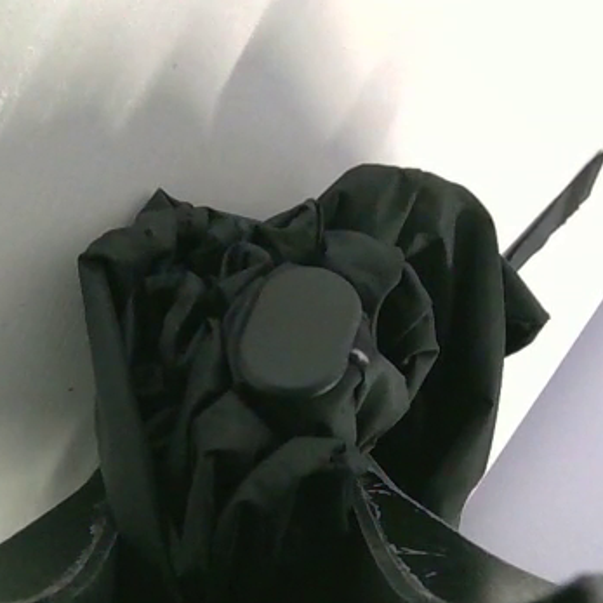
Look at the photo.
Gripper needs to go left or right to reach the thin black strap at (563, 207)?
Hmm, right.
Distance from the jaw tips to the thin black strap at (563, 207) along the approach axis? [cm]
About 20.4 cm, forward only.
